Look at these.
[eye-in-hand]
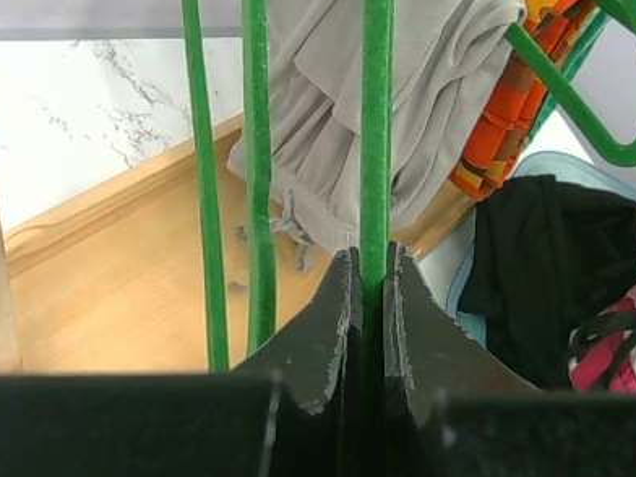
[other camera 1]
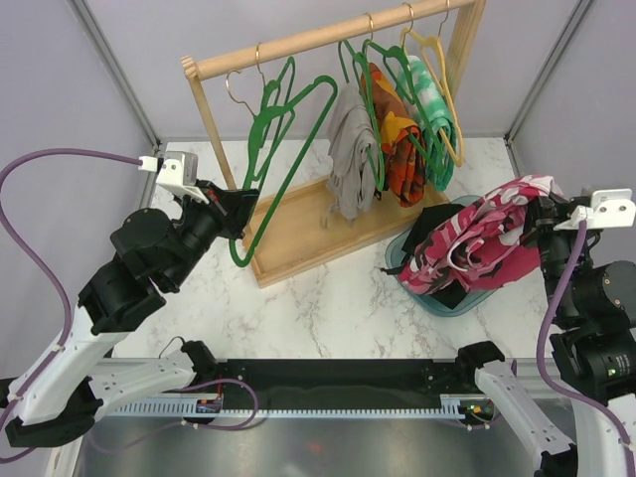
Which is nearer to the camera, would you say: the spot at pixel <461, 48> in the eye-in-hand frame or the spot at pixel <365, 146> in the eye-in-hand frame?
spot at pixel <365, 146> in the eye-in-hand frame
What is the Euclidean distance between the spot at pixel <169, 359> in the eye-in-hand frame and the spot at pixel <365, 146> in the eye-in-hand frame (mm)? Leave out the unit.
470
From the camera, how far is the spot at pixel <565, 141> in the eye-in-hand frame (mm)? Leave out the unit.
901
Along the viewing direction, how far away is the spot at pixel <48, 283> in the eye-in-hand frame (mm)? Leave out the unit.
567
